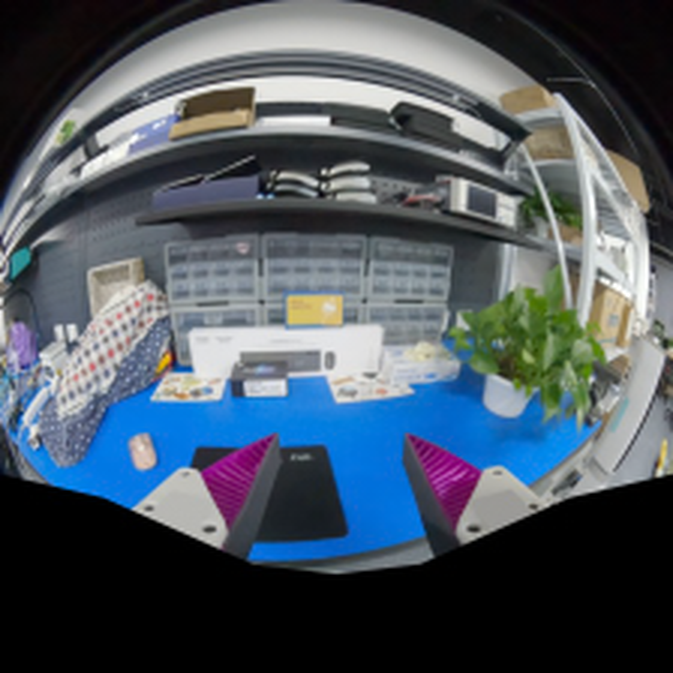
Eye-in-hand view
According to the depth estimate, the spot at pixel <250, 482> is 0.097 meters from the camera.
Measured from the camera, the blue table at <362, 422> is 0.559 meters away.
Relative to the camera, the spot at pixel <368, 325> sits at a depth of 0.743 meters.
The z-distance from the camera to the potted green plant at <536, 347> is 0.450 meters.
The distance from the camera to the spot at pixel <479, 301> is 1.012 meters.
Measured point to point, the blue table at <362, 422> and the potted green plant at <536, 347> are 0.428 meters apart.
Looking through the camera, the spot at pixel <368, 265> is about 0.726 meters away.
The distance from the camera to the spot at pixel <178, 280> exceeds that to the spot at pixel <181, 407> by 0.090 meters.
